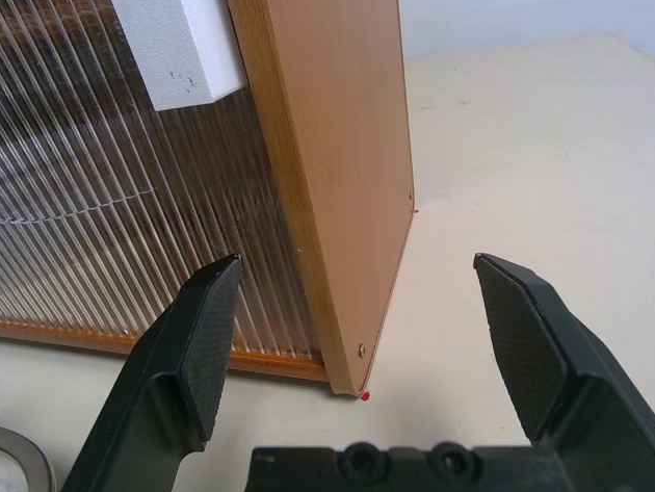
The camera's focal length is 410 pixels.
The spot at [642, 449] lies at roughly 6.1 cm from the camera.
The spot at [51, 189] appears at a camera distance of 15.4 cm.
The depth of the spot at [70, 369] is 21.5 cm.
